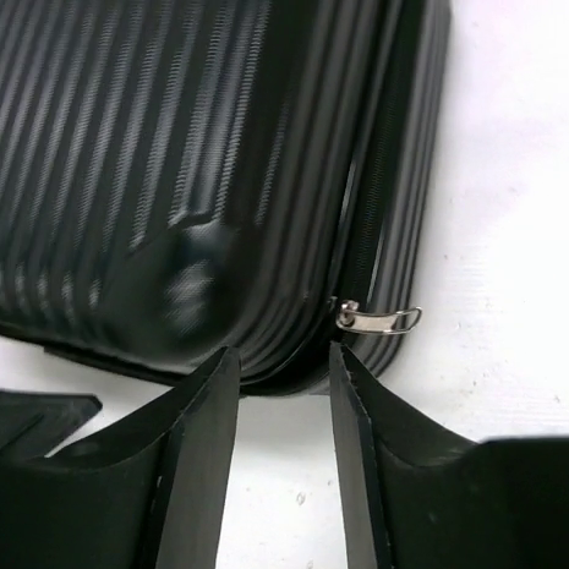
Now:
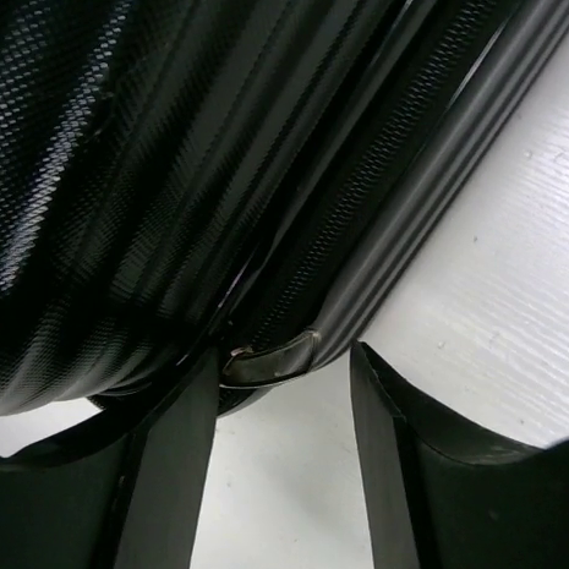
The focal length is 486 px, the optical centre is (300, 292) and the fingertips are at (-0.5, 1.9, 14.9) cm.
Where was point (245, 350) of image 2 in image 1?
[347, 300]
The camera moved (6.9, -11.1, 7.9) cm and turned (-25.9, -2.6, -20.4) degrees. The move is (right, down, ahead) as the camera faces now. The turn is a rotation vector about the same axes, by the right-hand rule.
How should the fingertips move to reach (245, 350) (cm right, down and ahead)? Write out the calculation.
Same point in image 1: (347, 300)
Lens distortion: small
With the camera's turn undone = (347, 300) rotated by (25.9, 2.6, 20.4) degrees = (410, 93)
Disparity in y = 93 - 350 = -257 px
Pixels from centre = 93 - 292 = -199 px
Depth = (focal length * move down - pixels from centre * move ahead) / disparity = (486 * (-11.1) - (-199) * 7.9) / (-257) = (-5394.6 - (-1572.1)) / (-257) = -3822.5 / (-257) = 14.9 cm
Right of the camera = (x - centre x) * depth / focal length = (245 - 300) * 14.9 / 486 = -1.7 cm
Down from the camera = (y - centre y) * depth / focal length = (350 - 292) * 14.9 / 486 = 1.8 cm
Offset = (right, down, depth) - fingertips = (-1.7, 1.8, 14.9) - (-0.5, 1.9, 14.9) = (-1.2, -0.1, 0.0) cm
Between the fingers? yes
